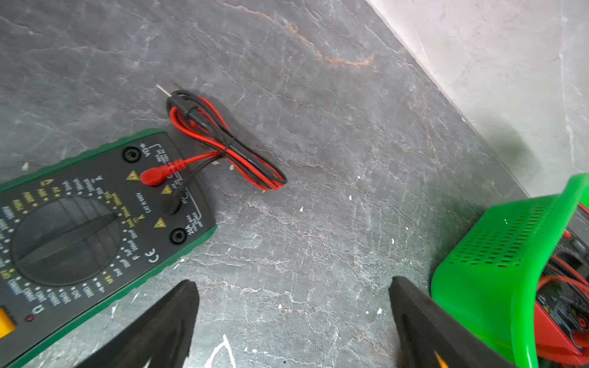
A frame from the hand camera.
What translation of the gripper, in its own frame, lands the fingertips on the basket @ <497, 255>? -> In gripper coordinates, the offset from the fingertips to the basket @ <497, 255> is 7.8 inches to the right, 2.7 inches down and 3.3 inches forward.
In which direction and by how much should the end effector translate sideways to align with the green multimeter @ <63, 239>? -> With respect to the gripper tips, the lateral displacement of the green multimeter @ <63, 239> is 4.8 inches to the left.
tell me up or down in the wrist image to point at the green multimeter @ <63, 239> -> As shown by the wrist cam, the gripper reaches the green multimeter @ <63, 239> in aim by moving up.
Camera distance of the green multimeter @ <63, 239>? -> The camera is separated from the green multimeter @ <63, 239> by 4.3 inches.
